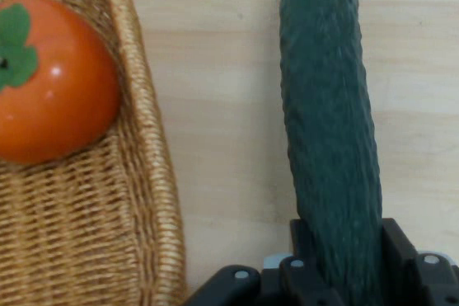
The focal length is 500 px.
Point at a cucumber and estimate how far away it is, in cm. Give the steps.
Location: (334, 158)
Endpoints: (290, 163), (377, 153)
Apparent span = √((377 - 290)² + (163 - 153)²) = 88 px
True span ≈ 3.3 cm
Depth = focal length × true span / apparent span = 500 × 3.3 / 88 = 18.8 cm
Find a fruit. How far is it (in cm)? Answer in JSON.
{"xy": [53, 80], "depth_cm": 24.3}
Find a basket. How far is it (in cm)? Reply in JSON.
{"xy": [100, 266], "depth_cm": 27.4}
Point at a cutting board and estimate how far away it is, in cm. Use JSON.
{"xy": [445, 117], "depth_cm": 27.5}
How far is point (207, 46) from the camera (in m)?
0.32
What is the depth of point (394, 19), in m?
0.30
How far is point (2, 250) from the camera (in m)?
0.29
